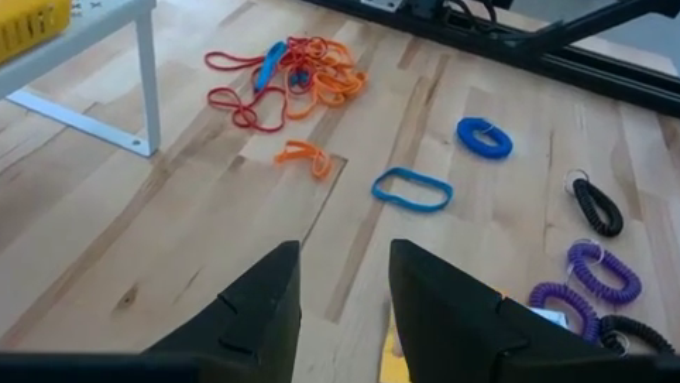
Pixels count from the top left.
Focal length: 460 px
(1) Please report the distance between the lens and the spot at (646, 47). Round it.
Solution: 0.72 m.
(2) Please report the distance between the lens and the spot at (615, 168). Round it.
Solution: 0.48 m.
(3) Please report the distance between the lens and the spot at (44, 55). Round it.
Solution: 0.22 m.
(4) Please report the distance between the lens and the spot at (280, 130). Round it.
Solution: 0.42 m.
